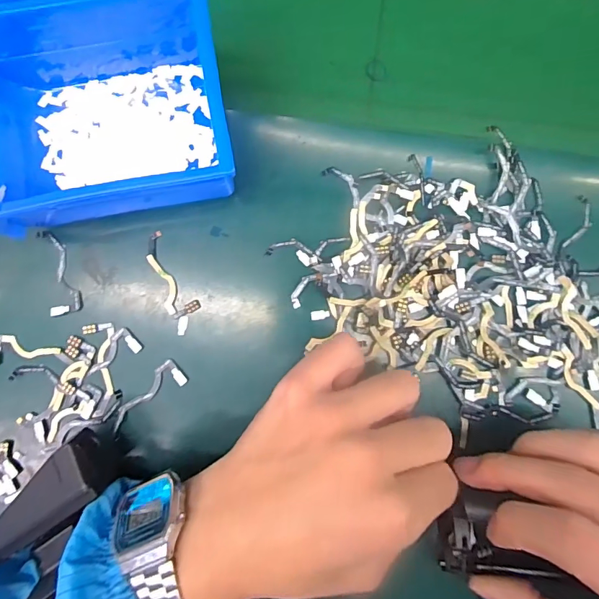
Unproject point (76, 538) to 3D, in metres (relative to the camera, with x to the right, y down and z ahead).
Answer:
(-0.101, 0.105, 0.203)

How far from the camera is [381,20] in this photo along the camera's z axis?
0.28m

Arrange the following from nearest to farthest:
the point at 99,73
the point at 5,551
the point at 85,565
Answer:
the point at 85,565 < the point at 5,551 < the point at 99,73

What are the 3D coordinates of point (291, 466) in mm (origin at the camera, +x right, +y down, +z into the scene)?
(-4, 69, 194)

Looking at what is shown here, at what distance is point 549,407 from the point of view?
261 mm

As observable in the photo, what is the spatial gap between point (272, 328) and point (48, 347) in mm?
134

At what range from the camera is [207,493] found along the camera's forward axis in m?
0.21

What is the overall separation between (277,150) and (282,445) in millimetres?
165

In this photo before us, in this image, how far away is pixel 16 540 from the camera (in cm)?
21.9

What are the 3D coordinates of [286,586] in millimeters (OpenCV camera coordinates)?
(-6, 118, 197)

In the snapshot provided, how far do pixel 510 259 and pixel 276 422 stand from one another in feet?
0.54

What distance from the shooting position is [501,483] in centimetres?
21.7

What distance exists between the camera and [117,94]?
0.825ft

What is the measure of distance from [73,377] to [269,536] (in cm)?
14.5

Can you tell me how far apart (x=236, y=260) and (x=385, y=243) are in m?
0.09

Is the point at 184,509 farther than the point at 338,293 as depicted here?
No

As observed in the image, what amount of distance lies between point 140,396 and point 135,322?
0.142ft

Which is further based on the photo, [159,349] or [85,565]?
[159,349]

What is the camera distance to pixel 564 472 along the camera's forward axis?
20.4cm

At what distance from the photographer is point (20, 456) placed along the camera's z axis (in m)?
0.26

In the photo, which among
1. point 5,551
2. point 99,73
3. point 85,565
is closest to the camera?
point 85,565

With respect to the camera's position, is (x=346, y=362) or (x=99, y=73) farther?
(x=99, y=73)

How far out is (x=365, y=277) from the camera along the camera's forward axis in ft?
0.84
